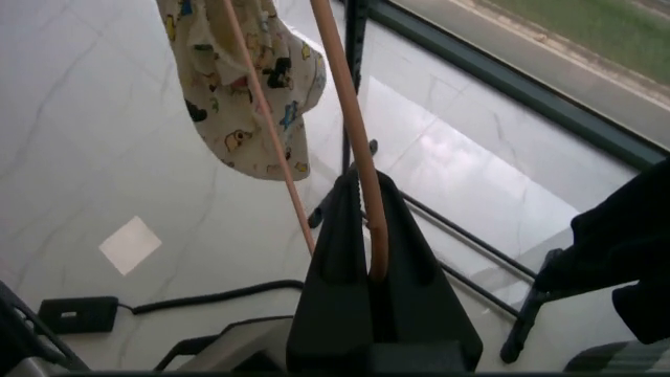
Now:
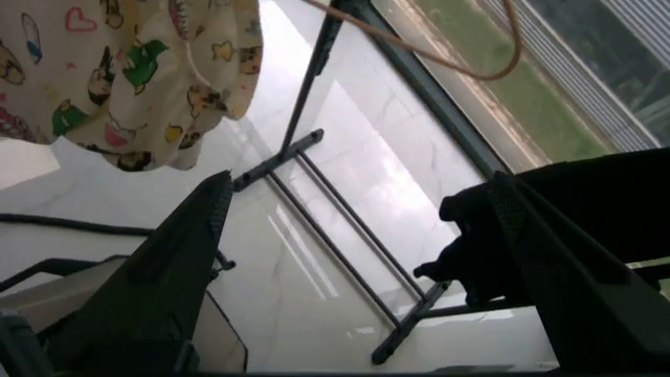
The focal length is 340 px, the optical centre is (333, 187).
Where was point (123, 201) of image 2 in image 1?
[220, 269]
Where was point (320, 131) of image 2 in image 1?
[374, 142]
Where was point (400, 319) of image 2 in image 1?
[519, 309]
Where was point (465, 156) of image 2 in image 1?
[532, 112]
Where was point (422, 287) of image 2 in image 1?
[531, 268]
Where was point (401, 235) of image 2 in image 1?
[490, 219]
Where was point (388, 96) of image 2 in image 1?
[430, 82]
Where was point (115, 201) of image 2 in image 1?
[214, 270]
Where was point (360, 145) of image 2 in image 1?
[416, 141]
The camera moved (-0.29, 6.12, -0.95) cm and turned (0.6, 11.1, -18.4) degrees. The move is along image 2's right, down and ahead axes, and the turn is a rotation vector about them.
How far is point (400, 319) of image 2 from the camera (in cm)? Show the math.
Match in image 1: (519, 309)
Lens distortion: small
Without the rotation = (519, 309) rotated by (-0.6, -11.1, 18.4) degrees = (398, 343)
Disparity in y = 343 - 319 = 24 px
Pixels from centre = 343 - 187 = 156 px
Depth = (focal length * move down - pixels from centre * move ahead) / disparity = (340 * 6.12 - 156 * (-0.95)) / 24 = (2080.8 - (-148.2)) / 24 = 2229 / 24 = 92.9 cm
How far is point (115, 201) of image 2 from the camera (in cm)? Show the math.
Match in image 1: (214, 270)
Lens distortion: small
Without the rotation = (214, 270) rotated by (-0.6, -11.1, 18.4) degrees = (110, 225)
Disparity in y = 225 - 201 = 24 px
Pixels from centre = 225 - 187 = 38 px
Depth = (focal length * move down - pixels from centre * move ahead) / disparity = (340 * 6.12 - 38 * (-0.95)) / 24 = (2080.8 - (-36.1)) / 24 = 2116.9 / 24 = 88.2 cm
